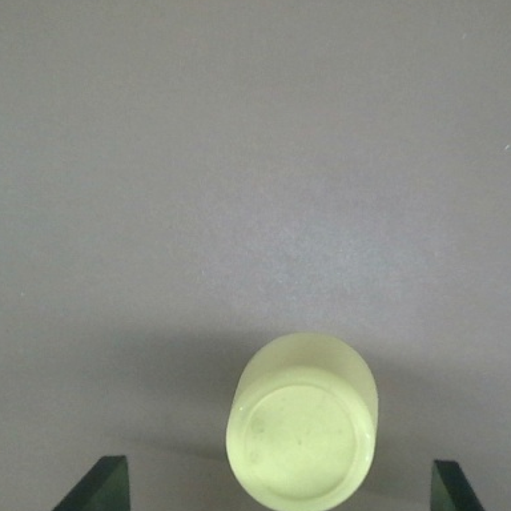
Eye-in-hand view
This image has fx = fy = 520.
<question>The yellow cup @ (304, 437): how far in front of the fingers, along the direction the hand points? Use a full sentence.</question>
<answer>Moving straight along its axis, the tool tip reaches the level of the yellow cup @ (304, 437) after 29 millimeters.</answer>
